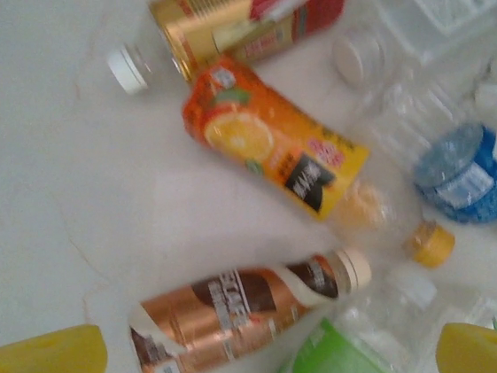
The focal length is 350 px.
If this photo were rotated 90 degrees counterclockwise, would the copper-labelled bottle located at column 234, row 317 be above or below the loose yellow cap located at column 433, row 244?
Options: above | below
below
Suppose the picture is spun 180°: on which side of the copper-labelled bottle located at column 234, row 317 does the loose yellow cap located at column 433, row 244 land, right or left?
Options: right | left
left
